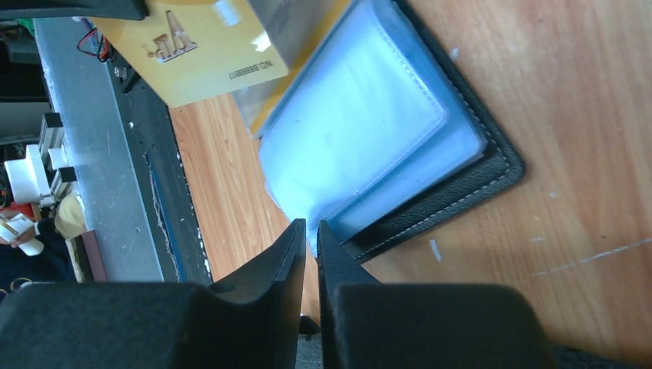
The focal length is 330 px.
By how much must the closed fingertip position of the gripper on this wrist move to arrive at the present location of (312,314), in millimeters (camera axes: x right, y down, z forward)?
(0, 55, 39)

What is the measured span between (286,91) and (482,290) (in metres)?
0.129

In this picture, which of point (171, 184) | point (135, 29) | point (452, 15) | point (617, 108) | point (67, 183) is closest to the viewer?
point (617, 108)

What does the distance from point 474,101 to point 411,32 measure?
3.0 cm

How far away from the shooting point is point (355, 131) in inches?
4.76

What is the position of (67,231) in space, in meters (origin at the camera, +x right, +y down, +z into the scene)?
(-0.652, 0.125, 0.835)

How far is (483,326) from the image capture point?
0.101 feet

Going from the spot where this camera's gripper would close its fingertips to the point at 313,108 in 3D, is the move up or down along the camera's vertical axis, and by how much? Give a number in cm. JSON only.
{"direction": "up", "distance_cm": 4.9}

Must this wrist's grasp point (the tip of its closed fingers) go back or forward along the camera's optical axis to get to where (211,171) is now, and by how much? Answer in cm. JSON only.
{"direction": "forward", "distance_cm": 9.6}

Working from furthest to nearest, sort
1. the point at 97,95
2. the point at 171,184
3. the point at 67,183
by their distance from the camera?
the point at 67,183, the point at 97,95, the point at 171,184

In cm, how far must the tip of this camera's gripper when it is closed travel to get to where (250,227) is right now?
8.3

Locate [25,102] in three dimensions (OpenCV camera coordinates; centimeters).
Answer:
(-292.6, -78.7, 322.5)

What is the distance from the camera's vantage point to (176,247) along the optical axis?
32.3 centimetres

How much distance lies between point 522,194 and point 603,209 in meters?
0.020

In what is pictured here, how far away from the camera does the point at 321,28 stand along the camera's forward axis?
5.08 inches

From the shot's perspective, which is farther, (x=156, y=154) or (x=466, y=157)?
(x=156, y=154)

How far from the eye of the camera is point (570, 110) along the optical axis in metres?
0.089

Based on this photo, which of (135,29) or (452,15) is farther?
(135,29)

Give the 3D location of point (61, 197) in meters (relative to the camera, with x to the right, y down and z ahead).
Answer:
(-0.635, 0.037, 0.793)

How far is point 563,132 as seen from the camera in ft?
0.300

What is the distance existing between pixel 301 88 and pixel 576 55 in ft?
0.296

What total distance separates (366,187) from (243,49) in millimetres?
73

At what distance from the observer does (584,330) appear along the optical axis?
96 mm

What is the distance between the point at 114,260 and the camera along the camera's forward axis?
53.4 centimetres

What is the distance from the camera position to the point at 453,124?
98mm

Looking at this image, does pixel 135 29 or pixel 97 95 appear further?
pixel 97 95
